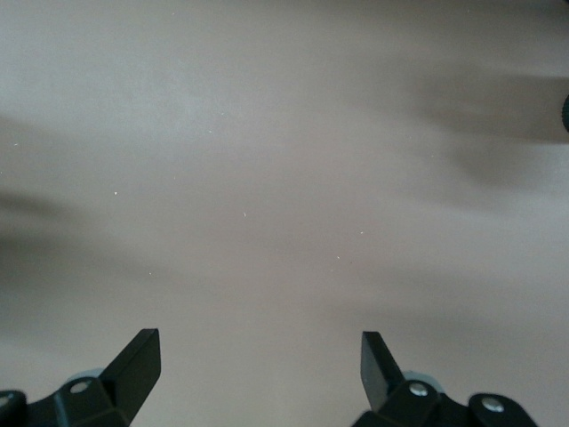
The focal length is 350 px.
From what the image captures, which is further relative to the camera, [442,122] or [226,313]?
[226,313]

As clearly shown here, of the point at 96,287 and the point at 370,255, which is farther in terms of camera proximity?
the point at 96,287

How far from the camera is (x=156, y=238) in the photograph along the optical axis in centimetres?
57.7

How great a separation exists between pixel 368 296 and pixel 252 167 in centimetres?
28.3

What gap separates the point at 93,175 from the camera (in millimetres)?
570

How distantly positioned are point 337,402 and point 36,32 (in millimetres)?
789

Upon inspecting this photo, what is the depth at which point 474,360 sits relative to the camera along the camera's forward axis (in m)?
0.570

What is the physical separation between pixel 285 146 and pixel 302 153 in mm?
29

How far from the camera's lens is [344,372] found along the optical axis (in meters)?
0.587

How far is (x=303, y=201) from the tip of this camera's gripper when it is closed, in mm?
400

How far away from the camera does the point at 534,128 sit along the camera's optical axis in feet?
1.697

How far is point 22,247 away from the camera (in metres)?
0.595

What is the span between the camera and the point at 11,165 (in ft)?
1.890

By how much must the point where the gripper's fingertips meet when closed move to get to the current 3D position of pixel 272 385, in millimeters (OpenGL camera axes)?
(-14, -239, -435)

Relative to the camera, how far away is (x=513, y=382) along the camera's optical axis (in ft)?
1.872

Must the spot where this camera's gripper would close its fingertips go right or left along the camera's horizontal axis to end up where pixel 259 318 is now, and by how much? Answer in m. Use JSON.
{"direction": "left", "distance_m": 0.036}

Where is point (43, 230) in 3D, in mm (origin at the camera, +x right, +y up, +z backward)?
(-420, -28, -588)

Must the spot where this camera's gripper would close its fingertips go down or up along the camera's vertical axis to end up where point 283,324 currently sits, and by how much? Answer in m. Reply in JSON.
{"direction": "down", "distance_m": 0.126}

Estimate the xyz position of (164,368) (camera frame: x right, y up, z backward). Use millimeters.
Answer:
(-218, -274, -608)

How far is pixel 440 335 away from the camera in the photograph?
22.37 inches

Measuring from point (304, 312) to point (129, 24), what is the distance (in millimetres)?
541

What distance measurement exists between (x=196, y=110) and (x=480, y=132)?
443 millimetres

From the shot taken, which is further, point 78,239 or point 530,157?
point 78,239

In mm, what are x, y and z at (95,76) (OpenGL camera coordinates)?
(-308, 222, -549)

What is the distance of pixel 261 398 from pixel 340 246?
0.306m
